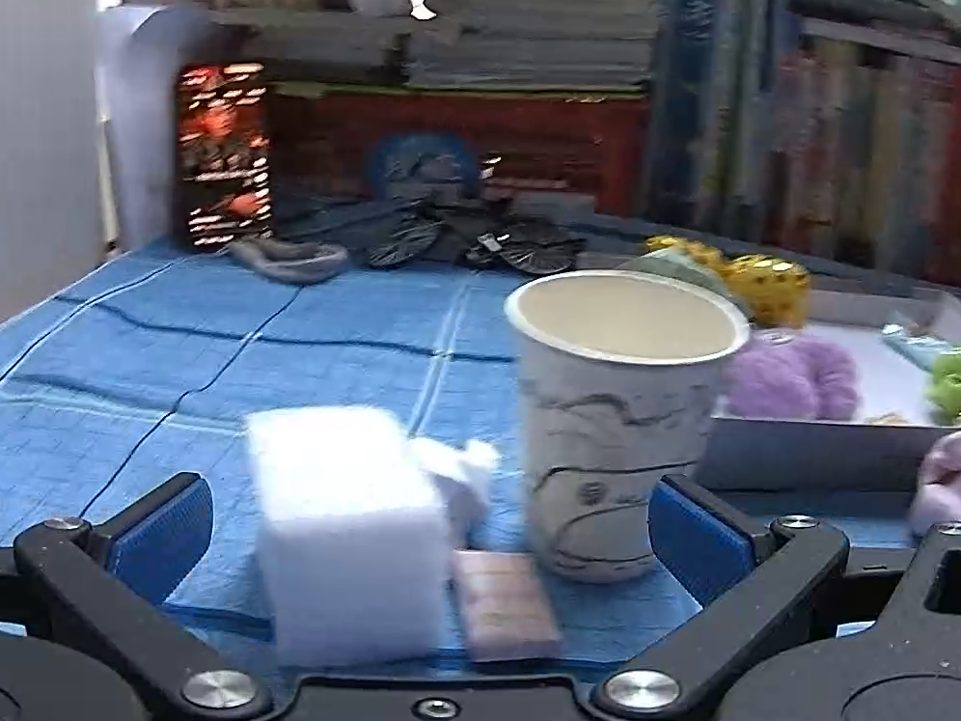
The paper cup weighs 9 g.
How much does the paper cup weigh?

The paper cup weighs 9 g.

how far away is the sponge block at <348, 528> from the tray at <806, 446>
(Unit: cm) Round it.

About 20 cm.

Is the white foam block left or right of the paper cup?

Left

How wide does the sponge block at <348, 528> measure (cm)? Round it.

5 cm, roughly.

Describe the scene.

A two-fingered gripper faces a blue surface holding a white foam block, a paper cup with dark line patterns and a small pinkish block. Behind them are a small model bicycle and a shallow box with fuzzy purple and shiny yellow items. Rows of books stand in the background.

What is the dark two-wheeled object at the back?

Bicycle

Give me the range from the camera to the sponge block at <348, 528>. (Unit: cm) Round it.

Roughly 17 cm from the viewpoint.

